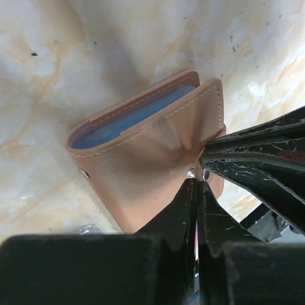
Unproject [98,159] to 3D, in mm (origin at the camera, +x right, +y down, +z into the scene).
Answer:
(-21, 3, 117)

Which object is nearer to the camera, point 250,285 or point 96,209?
point 250,285

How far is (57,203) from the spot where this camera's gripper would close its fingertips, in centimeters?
7.2

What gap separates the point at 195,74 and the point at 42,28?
72mm

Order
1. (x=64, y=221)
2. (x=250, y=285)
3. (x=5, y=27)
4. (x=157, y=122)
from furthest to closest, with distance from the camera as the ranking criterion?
(x=64, y=221)
(x=157, y=122)
(x=5, y=27)
(x=250, y=285)

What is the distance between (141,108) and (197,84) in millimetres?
34

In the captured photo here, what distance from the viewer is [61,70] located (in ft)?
0.359

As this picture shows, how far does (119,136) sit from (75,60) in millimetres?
33

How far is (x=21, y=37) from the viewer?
0.097 meters

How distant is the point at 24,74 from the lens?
0.105 meters

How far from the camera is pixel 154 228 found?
3.30 inches

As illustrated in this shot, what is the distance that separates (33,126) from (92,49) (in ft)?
0.127

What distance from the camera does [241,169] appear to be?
0.124 metres

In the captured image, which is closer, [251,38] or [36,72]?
[36,72]

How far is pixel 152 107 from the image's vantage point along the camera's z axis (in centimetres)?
12.7

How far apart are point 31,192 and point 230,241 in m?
0.102

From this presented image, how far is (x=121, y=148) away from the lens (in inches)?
4.60

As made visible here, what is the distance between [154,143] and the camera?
12.1 cm

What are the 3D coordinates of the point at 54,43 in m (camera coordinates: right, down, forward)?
(-0.034, -0.038, 0.103)

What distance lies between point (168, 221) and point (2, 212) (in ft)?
0.287

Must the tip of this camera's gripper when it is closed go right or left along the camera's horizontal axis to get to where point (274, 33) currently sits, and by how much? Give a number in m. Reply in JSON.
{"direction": "right", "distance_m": 0.047}

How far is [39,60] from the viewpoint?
104mm

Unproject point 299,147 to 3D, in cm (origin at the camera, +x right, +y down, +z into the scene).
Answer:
(5.2, -0.2, 9.1)

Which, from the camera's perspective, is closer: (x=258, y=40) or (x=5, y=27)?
(x=5, y=27)

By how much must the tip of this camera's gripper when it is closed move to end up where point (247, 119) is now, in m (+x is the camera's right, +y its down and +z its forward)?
(0.045, -0.044, 0.044)

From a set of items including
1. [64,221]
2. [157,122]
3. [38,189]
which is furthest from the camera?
[64,221]

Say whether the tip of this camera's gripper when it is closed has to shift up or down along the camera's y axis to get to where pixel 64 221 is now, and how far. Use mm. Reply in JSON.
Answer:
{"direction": "down", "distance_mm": 19}
